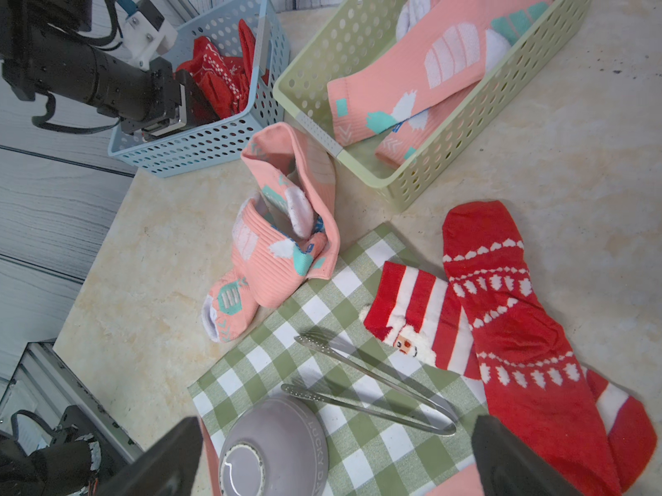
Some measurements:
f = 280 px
| the point at [340, 478] depth | 26.1 cm |
| camera-to-checked cloth at [335, 300] distance | 31.0 cm |
| the point at [283, 371] depth from viewpoint | 32.3 cm |
| distance between the blue basket at [188, 153] and the green basket at [402, 187] | 35.6 cm |
| the green basket at [402, 187] depth estimate | 28.0 cm |
| farther one between the blue basket at [188, 153] and the point at [456, 242] | The blue basket at [188, 153] |
| closest to lens, the point at [32, 155] or the point at [345, 411] | The point at [345, 411] |
| the point at [305, 227] camera depth | 32.4 cm |
